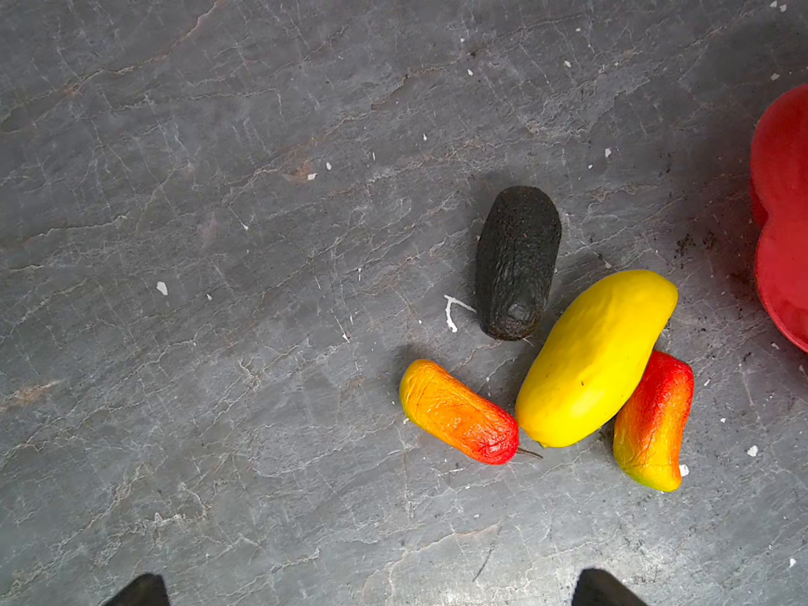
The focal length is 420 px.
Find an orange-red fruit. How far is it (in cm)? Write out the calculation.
Pixel: (652, 418)
Endpoints: (644, 484), (661, 352)
Size in pixels = sqrt((661 - 644)**2 + (484 - 352)**2) = 133 px
Real size ~ 7.9 cm
Distance = focal length * real size / size in pixels = 420 * 7.9 / 133 = 24.9 cm
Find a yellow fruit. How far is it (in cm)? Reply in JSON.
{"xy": [585, 373], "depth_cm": 25.1}
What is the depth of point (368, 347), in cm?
29.8
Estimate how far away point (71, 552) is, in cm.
29.1
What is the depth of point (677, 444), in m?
0.27
